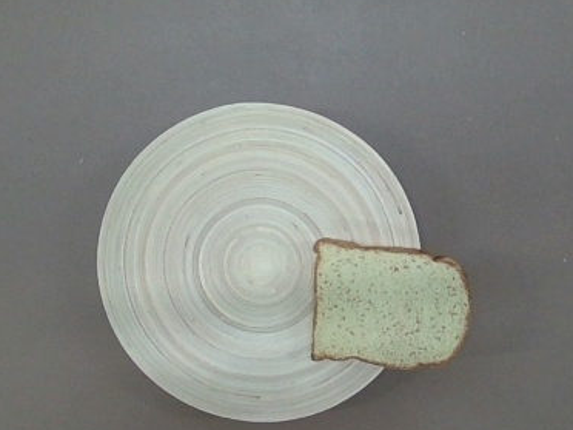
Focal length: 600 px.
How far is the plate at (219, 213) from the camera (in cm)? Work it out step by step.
Physical size ≈ 29.5 cm
Edge pixels: (206, 410), (298, 109)
Apparent size = √((298 − 206)² + (410 − 109)²) = 315 px
Distance from the camera = focal length × physical size / apparent size = 600 × 29.5 / 315 = 56.2 cm
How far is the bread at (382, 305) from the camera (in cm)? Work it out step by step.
Physical size ≈ 13.6 cm
Edge pixels: (316, 298), (468, 315)
Apparent size = √((468 − 316)² + (315 − 298)²) = 153 px
Distance from the camera = focal length × physical size / apparent size = 600 × 13.6 / 153 = 53.3 cm
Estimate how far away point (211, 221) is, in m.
0.563
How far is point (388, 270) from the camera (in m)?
0.530
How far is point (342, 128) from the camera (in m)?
0.518
